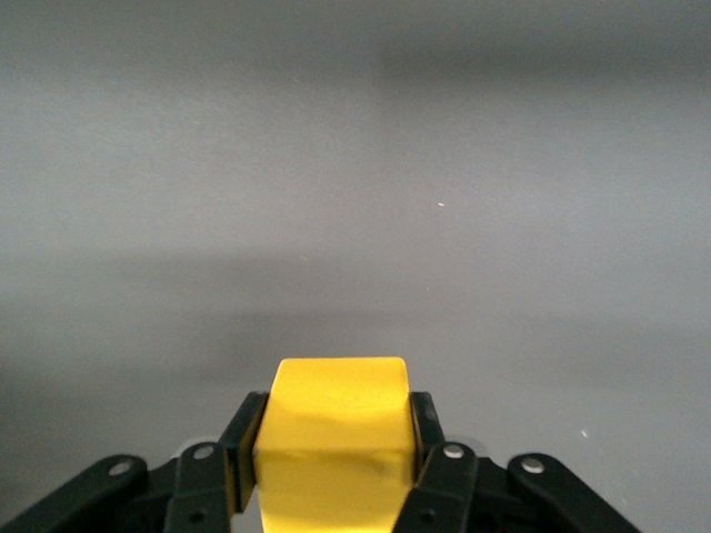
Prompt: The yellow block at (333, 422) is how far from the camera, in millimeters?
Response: About 145 mm.

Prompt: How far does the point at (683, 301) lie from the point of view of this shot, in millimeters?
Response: About 369 mm.

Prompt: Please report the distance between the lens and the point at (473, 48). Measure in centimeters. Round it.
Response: About 34 cm.

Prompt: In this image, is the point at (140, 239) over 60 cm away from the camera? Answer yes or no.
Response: No.

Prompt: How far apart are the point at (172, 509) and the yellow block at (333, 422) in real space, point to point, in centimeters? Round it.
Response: About 6 cm.

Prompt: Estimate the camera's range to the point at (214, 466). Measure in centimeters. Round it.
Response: About 11 cm.

